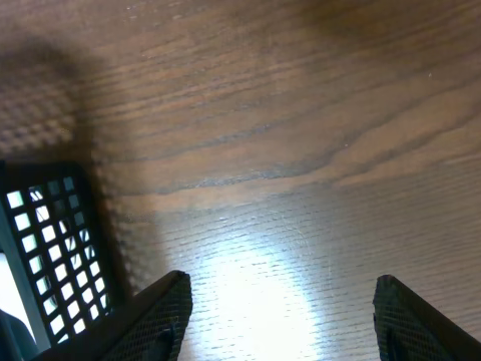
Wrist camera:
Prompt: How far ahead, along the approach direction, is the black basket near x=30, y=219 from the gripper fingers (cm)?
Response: 7.6 cm

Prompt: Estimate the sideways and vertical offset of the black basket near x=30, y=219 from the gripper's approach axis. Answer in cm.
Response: Left: 13.5 cm / down: 2.0 cm

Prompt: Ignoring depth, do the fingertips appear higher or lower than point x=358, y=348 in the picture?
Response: Higher

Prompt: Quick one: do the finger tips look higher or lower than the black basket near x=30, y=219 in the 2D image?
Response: Lower

